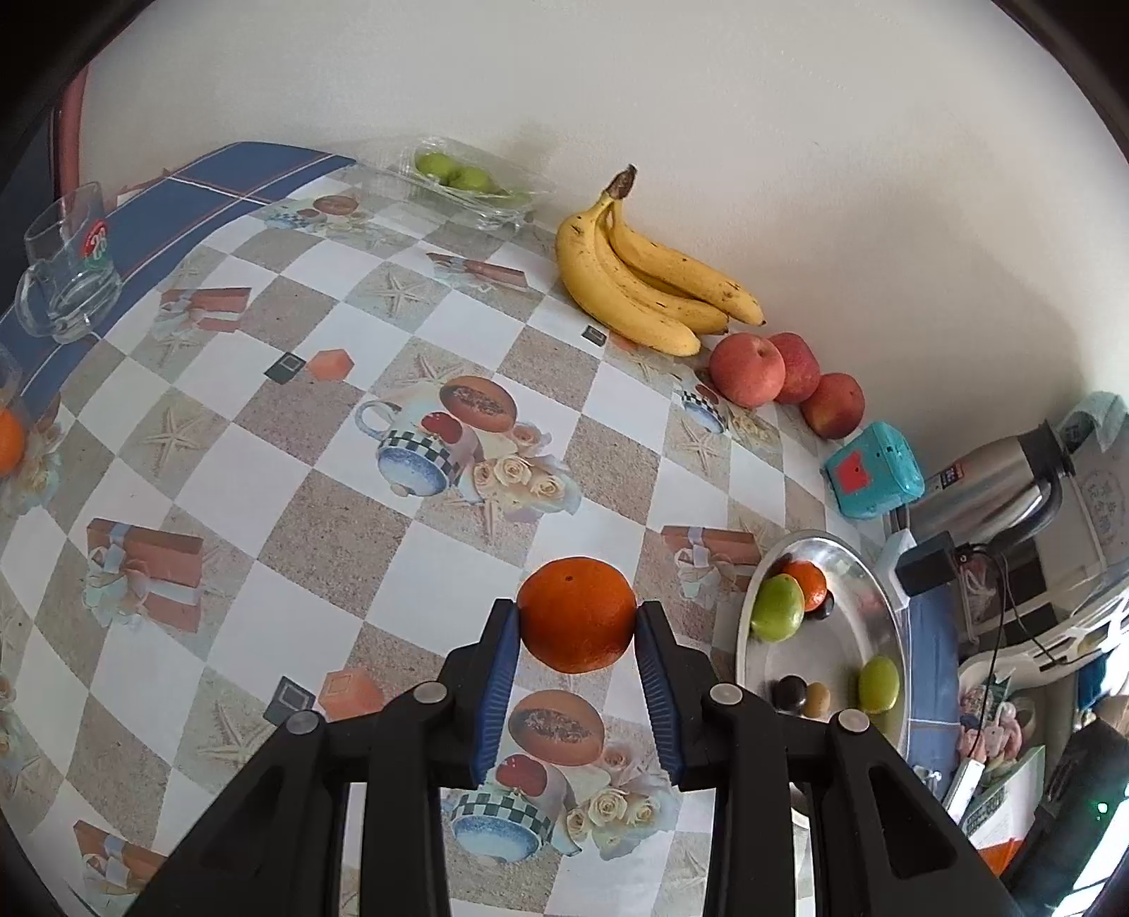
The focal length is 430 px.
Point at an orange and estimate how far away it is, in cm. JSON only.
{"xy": [577, 614], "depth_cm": 11.6}
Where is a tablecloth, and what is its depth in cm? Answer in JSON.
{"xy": [212, 452], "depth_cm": 18.6}
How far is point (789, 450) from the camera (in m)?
0.401
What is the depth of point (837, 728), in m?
0.060
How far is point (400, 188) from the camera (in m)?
0.366
